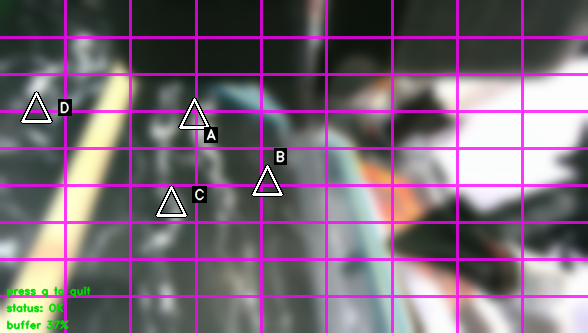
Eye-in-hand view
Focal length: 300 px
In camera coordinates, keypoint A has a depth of 31 cm.
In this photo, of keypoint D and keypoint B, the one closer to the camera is keypoint D.
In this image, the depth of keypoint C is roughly 23 cm.
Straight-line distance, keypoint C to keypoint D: 11 cm.
